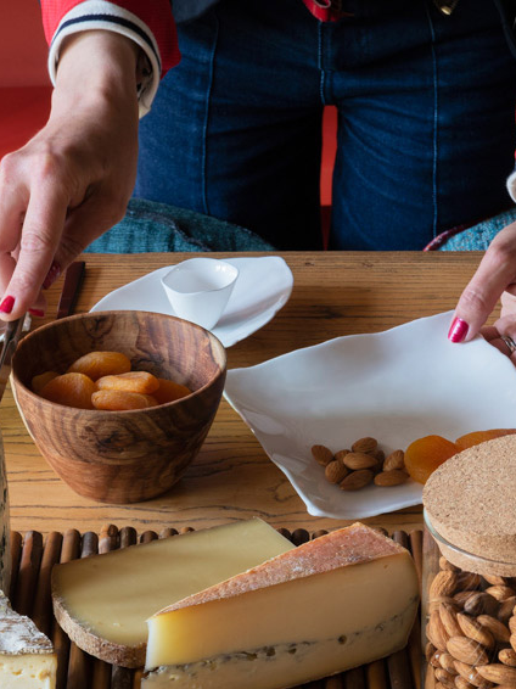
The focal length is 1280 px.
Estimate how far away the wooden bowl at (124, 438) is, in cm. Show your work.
Opposite edges: (12, 387), (224, 387)
Real span ≈ 19.0 cm
Apparent span = 224 - 12 = 212 px
Depth = focal length · real span / apparent span = 1280 · 19.0 / 212 = 114.7 cm
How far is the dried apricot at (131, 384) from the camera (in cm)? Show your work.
Opposite edges: (98, 379), (159, 385)
Real span ≈ 5.4 cm
Apparent span = √((159 - 98)² + (385 - 379)²) = 61 px
Depth = focal length · real span / apparent span = 1280 · 5.4 / 61 = 113.3 cm
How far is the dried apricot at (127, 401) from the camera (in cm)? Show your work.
Opposite edges: (91, 401), (156, 401)
Real span ≈ 5.7 cm
Apparent span = 156 - 91 = 65 px
Depth = focal length · real span / apparent span = 1280 · 5.7 / 65 = 112.2 cm
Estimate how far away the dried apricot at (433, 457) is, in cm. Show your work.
Opposite edges: (412, 479), (453, 441)
Real span ≈ 5.1 cm
Apparent span = √((453 - 412)² + (479 - 441)²) = 56 px
Depth = focal length · real span / apparent span = 1280 · 5.1 / 56 = 116.6 cm
